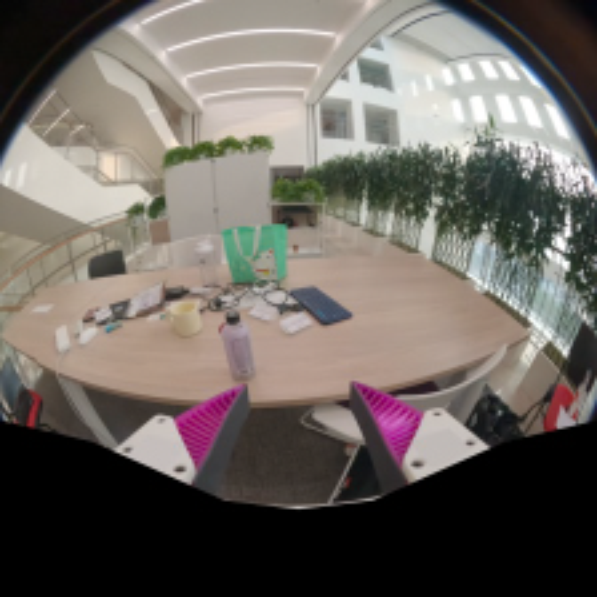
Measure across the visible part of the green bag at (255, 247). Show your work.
Physical size: about 22.7 cm
Edges: (254, 229), (258, 279)
Size in the image = sqrt((258 - 254)^2 + (279 - 229)^2) = 50 px
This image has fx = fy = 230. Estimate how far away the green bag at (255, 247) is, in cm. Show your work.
Distance from the camera = focal length * physical size / size in the image = 230 * 22.7 / 50 = 104.4 cm
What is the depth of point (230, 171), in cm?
280.2
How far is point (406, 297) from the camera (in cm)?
93.5
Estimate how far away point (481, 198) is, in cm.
161.4
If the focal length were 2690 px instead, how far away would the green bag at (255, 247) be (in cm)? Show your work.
Distance from the camera = focal length * physical size / size in the image = 2690 * 22.7 / 50 = 1221.3 cm
